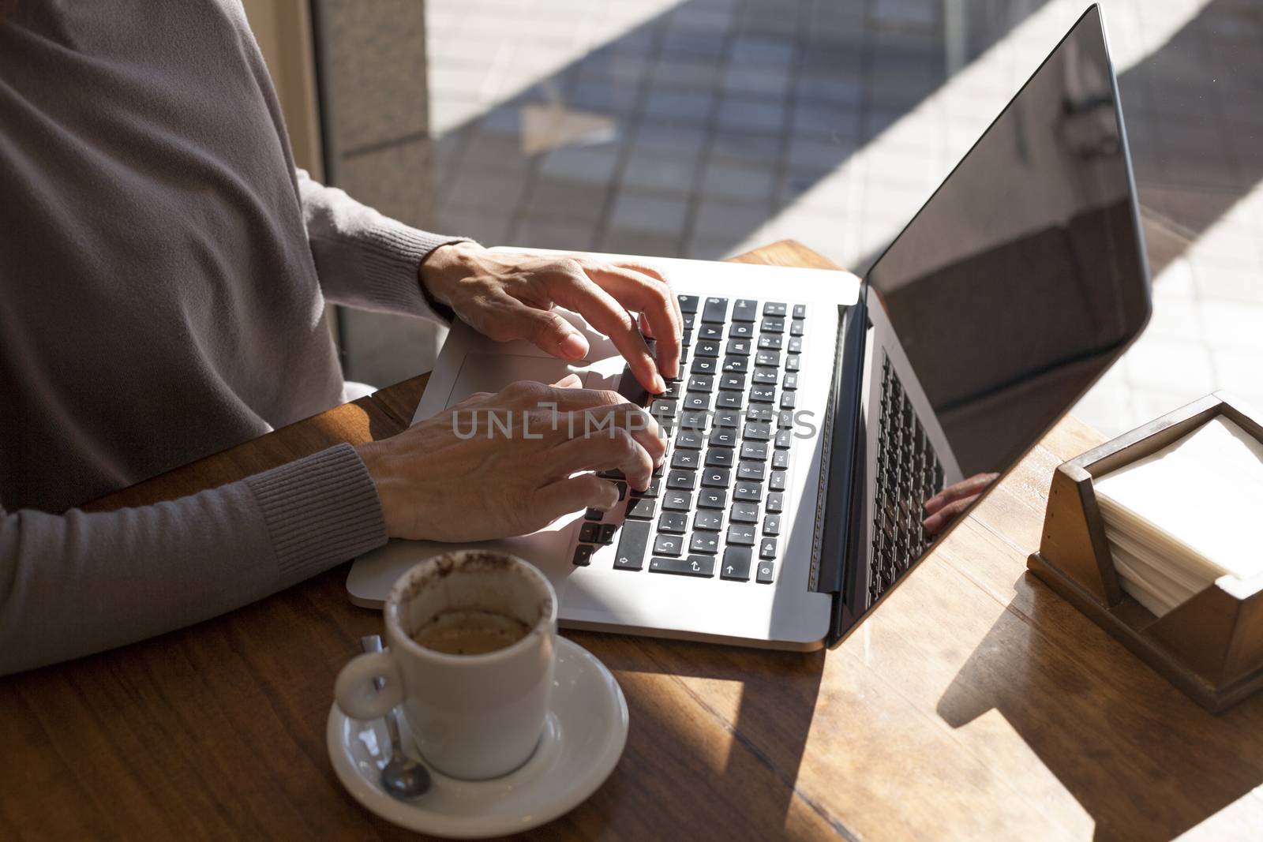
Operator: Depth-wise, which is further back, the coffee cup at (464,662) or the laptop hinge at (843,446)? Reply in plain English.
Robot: Between the coffee cup at (464,662) and the laptop hinge at (843,446), the greater distance from the camera belongs to the laptop hinge.
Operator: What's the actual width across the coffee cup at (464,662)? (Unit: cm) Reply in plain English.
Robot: To grasp the coffee cup at (464,662), the gripper must open about 8.3 cm.
